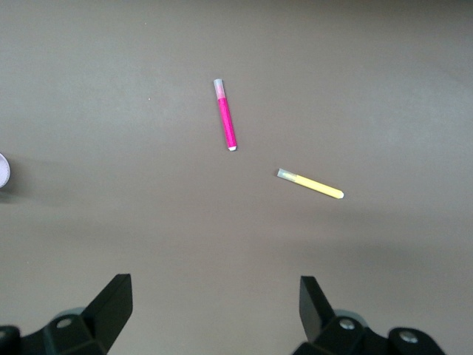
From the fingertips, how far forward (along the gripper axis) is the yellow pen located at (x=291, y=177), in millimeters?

About 385 mm.

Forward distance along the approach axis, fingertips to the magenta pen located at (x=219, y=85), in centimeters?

Something like 39.0 cm.

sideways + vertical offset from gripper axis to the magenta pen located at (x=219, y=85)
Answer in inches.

Go 0.8 in left and 7.4 in up.

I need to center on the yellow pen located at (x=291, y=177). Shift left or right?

Looks like right.

